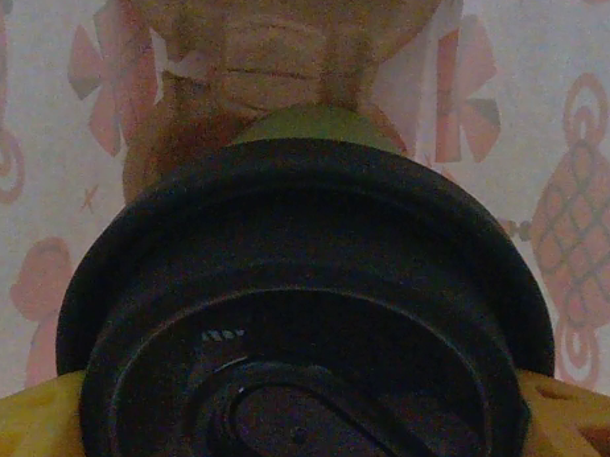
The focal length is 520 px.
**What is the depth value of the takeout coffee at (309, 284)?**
66 millimetres

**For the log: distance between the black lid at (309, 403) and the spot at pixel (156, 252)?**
31 millimetres

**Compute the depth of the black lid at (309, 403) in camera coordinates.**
74 millimetres

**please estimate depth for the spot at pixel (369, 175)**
76 millimetres

